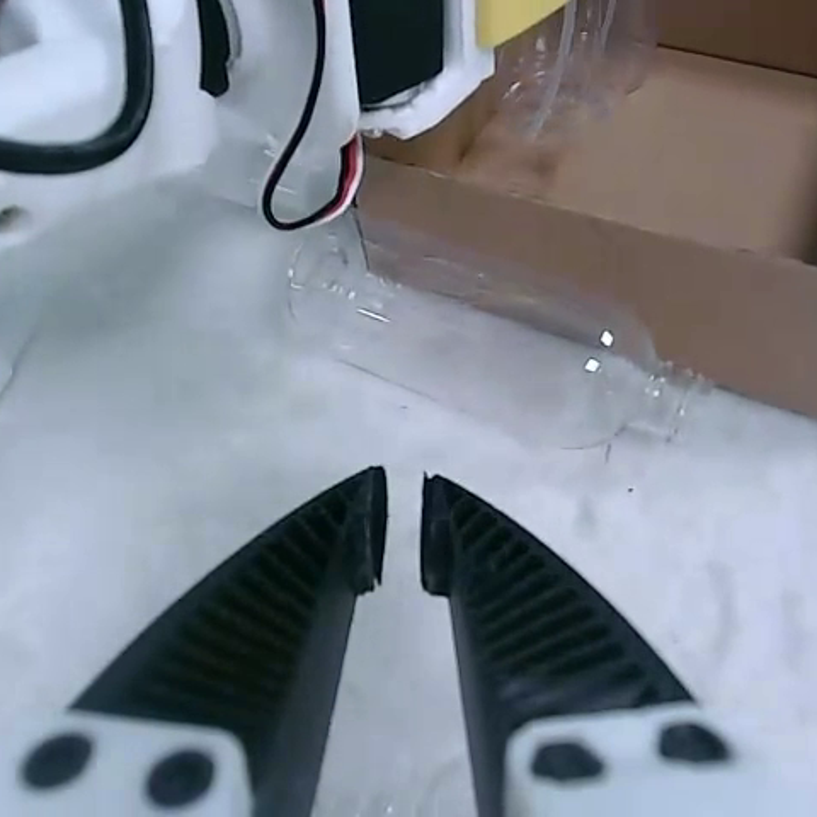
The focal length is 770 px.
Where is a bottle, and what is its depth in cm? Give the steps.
Pixel: (455, 327)
Endpoints: (294, 265), (680, 417)
Size in pixels = √((680 - 294)² + (417 - 265)²) = 415 px
Real size ≈ 13.1 cm
Depth = focal length · real size / size in pixels = 770 · 13.1 / 415 = 24.3 cm
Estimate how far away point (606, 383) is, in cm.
21.8
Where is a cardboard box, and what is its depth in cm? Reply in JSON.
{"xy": [770, 199], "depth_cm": 25.8}
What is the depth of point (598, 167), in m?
0.27
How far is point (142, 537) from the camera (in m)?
0.20
